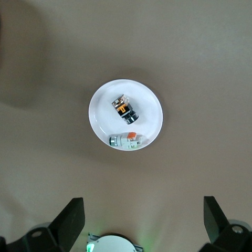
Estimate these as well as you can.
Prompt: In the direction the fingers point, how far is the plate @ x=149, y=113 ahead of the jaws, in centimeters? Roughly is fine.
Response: 35

